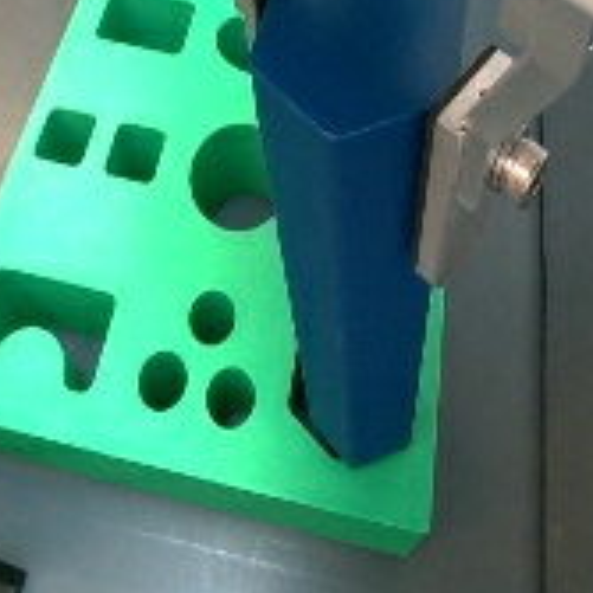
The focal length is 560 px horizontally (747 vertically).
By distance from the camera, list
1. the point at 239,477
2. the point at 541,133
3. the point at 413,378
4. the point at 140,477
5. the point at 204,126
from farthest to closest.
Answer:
the point at 541,133
the point at 204,126
the point at 140,477
the point at 239,477
the point at 413,378

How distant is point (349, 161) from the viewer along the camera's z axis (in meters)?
0.110

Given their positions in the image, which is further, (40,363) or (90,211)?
(90,211)

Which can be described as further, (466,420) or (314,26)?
(466,420)

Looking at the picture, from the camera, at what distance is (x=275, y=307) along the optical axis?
0.871 ft

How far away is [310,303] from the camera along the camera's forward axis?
0.157m

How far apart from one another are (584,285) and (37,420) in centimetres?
28.3

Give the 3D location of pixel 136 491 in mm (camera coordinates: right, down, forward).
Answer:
(-80, 74, 284)

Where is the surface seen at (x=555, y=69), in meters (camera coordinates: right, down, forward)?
(0.045, -0.030, 0.093)

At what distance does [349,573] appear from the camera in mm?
272

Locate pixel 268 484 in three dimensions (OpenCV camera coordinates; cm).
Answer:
(-1.2, 6.0, 23.7)

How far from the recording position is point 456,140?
102 mm

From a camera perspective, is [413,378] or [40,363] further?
[40,363]

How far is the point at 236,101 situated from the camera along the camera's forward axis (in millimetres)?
309

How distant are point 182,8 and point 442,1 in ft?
0.839

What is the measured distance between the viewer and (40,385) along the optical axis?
0.824 feet

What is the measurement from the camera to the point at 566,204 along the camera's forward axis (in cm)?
33.0

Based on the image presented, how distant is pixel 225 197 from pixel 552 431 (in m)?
0.213

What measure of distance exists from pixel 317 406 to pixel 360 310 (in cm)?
6.5

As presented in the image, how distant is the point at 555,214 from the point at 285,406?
201mm

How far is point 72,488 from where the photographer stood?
28.4 cm

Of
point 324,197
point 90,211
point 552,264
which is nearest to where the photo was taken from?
point 324,197

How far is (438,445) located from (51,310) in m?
0.210
